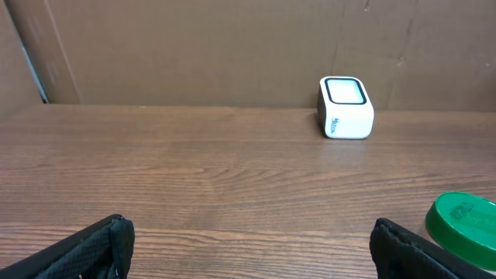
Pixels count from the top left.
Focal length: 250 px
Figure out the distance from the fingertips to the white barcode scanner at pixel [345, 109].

42.7 cm

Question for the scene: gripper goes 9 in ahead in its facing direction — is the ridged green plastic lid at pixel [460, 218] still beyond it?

no

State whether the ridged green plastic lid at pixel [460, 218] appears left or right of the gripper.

right

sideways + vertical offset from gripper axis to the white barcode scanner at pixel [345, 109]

right: 18.0 cm; down: 8.3 cm

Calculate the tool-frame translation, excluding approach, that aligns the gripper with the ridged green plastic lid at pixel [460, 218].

right: 18.2 cm; down: 8.1 cm

